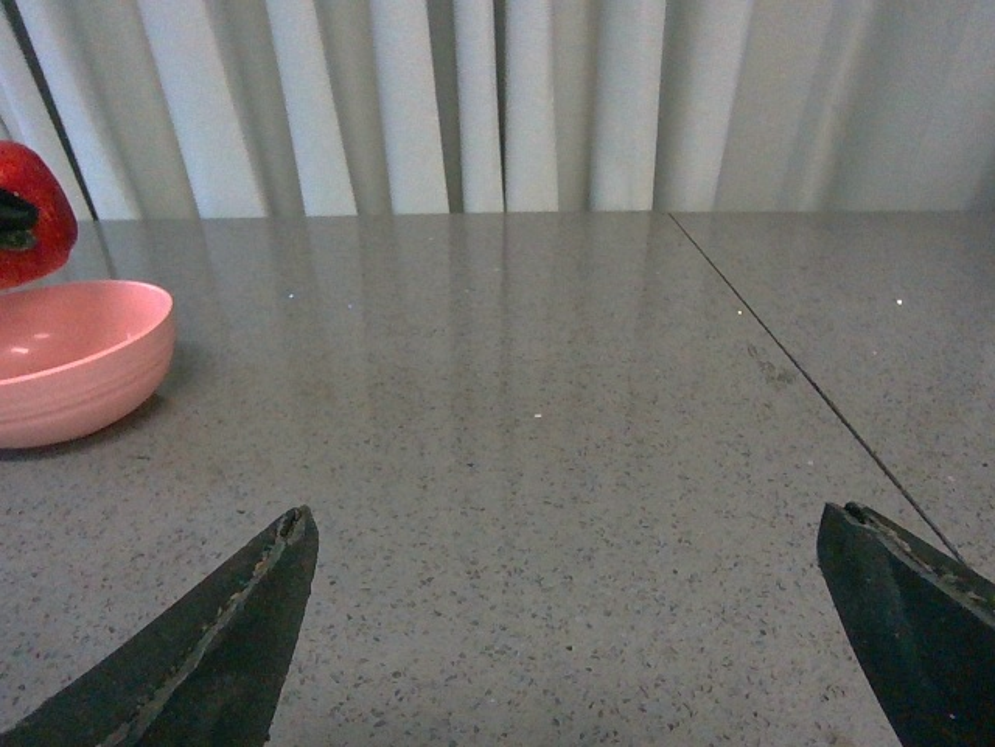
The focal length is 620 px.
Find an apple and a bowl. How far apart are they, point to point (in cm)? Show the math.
Apple: pixel (56, 234), depth: about 35.4 cm
Bowl: pixel (78, 382), depth: about 29.9 cm
Offset in the image plane: about 9.9 cm
Depth offset = 35.4 - 29.9 = 5.5 cm
Distance = sqrt(offset in the image plane^2 + depth offset^2) = sqrt(9.9^2 + 5.5^2) = 11.3 cm
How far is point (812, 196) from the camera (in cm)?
72.6
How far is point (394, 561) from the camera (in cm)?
26.2
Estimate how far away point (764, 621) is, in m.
0.23
